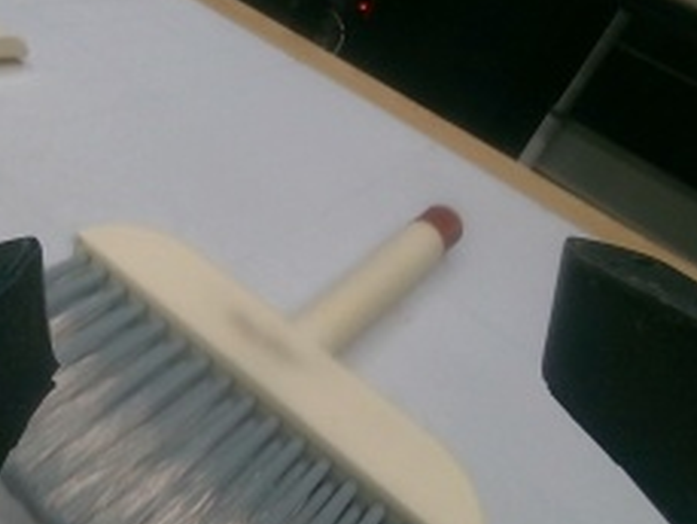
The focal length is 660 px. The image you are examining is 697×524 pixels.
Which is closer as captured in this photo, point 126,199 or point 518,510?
point 518,510

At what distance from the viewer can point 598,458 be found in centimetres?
27.4

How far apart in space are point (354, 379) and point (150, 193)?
13.6cm

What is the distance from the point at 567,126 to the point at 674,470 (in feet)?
5.523

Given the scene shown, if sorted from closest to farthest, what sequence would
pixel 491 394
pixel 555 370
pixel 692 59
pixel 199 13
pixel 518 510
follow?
pixel 555 370
pixel 518 510
pixel 491 394
pixel 199 13
pixel 692 59

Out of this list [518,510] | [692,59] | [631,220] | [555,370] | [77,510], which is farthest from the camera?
[631,220]

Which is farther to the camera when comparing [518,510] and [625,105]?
[625,105]

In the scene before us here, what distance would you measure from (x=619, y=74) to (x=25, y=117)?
59.66 inches

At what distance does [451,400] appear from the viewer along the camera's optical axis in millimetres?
265

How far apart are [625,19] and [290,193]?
1.414 m

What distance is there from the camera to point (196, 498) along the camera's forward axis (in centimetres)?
17.0

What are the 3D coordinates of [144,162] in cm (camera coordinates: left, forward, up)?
(9.8, 30.6, 4.7)

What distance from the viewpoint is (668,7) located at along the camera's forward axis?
1019 millimetres

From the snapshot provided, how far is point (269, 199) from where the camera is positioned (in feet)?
1.065

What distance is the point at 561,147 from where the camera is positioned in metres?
1.681

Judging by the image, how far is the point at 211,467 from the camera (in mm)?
178

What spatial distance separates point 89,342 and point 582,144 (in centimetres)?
162.3

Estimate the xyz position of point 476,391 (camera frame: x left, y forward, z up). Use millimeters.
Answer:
(-49, 275, -52)

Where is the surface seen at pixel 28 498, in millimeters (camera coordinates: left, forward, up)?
(81, 157, -60)

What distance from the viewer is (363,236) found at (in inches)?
13.06

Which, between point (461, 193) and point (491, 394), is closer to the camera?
point (491, 394)

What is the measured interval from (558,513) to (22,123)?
0.906ft

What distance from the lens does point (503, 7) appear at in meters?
1.726
